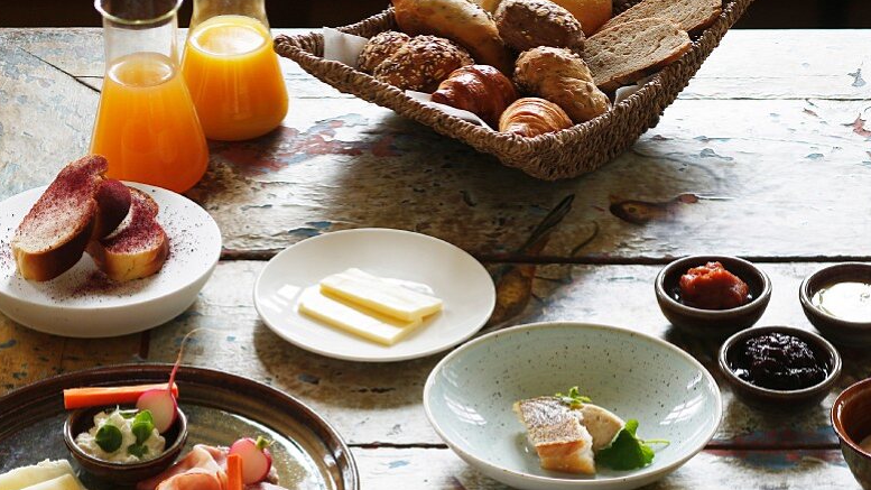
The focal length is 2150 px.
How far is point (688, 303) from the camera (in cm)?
150.8
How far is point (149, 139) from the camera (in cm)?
166.1
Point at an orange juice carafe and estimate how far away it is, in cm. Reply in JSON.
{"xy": [147, 91], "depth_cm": 165.0}
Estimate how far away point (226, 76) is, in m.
1.747
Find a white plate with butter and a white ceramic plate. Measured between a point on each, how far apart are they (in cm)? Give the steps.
White plate with butter: at (388, 273), depth ≈ 160.2 cm
White ceramic plate: at (559, 369), depth ≈ 145.0 cm
Difference across the image ≈ 13.4 cm
Depth difference = 160.2 - 145.0 = 15.2 cm
Total distance = sqrt(difference across the image^2 + depth difference^2) = sqrt(13.4^2 + 15.2^2) = 20.3 cm
